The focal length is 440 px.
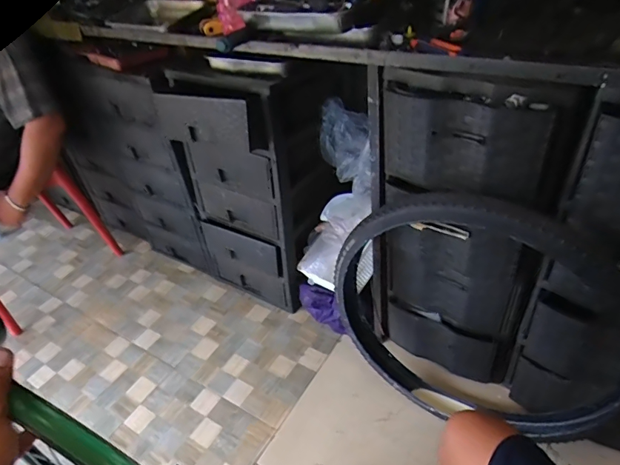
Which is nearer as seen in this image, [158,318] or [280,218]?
[280,218]

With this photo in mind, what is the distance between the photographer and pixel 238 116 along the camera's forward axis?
3.456 ft

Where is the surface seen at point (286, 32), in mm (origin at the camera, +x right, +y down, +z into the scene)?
(-47, -395, 867)

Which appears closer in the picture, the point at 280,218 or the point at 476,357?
the point at 476,357

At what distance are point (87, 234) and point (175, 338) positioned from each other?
2.786 feet

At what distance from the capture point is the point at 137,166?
149.4 cm

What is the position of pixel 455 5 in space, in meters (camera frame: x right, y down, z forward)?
(0.261, -0.405, 0.785)

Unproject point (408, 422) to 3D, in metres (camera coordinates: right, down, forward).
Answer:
(0.251, 0.484, 1.121)

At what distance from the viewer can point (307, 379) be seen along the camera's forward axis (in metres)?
1.302

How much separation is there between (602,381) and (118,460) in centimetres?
93.3

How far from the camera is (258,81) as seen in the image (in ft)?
3.421

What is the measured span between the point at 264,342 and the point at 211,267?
387 millimetres

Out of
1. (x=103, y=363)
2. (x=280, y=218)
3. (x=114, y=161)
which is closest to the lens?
(x=280, y=218)

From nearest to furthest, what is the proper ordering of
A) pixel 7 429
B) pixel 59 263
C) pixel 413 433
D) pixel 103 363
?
pixel 7 429
pixel 413 433
pixel 103 363
pixel 59 263

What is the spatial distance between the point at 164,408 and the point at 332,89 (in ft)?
3.386

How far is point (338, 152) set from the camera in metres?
1.269

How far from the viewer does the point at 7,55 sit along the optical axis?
1.227 m

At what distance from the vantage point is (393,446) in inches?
42.36

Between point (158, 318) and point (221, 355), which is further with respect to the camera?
point (158, 318)

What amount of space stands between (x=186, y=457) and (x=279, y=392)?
0.292 m

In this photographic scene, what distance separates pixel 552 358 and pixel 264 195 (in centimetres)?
80.4

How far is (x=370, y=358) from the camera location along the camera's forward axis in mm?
1200

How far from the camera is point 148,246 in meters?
1.867
